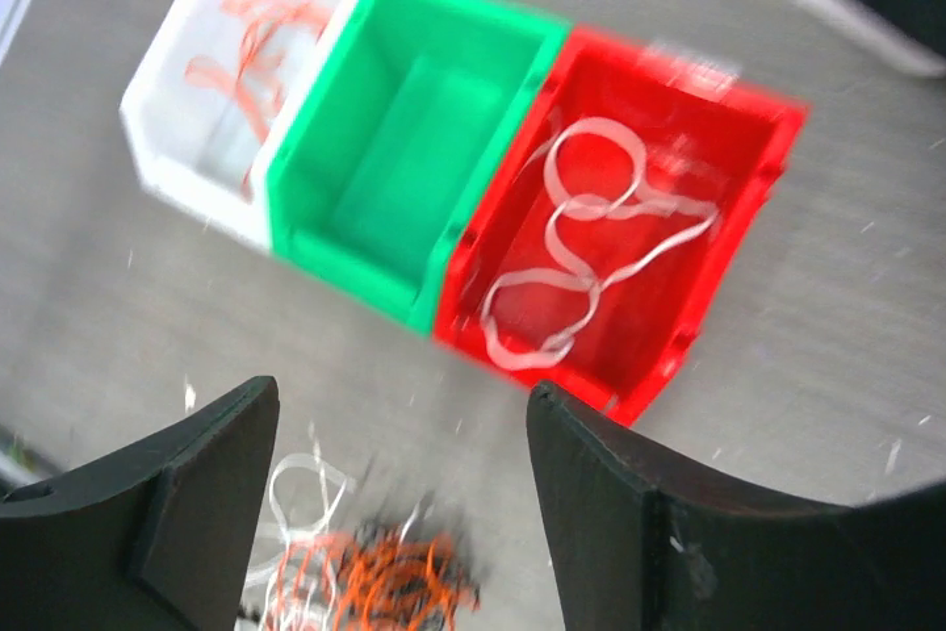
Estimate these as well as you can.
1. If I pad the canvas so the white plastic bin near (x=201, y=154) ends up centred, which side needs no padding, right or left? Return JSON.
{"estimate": "right"}
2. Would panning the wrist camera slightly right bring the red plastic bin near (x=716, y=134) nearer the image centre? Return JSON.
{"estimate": "yes"}
